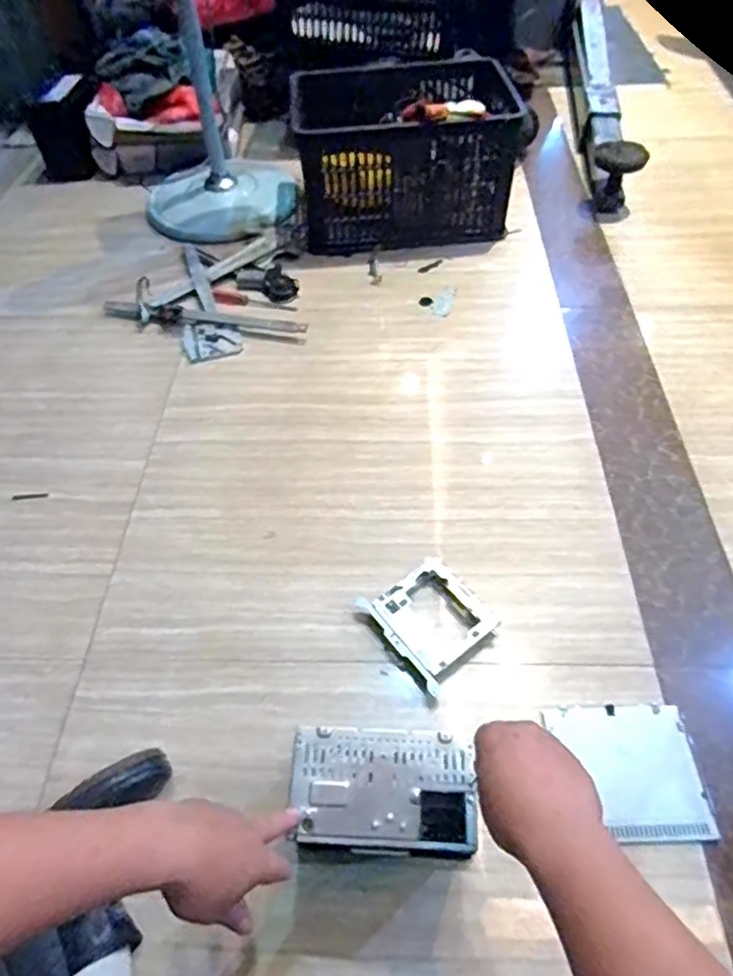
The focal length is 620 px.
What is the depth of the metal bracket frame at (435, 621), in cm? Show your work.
Edge pixels: (355, 600), (439, 697)
Actual size ≈ 18.4 cm
Size in the image = √((439 − 355)² + (697 − 600)²) = 128 px
Depth = focal length × actual size ÷ size in the image = 620 × 18.4 ÷ 128 = 89.1 cm
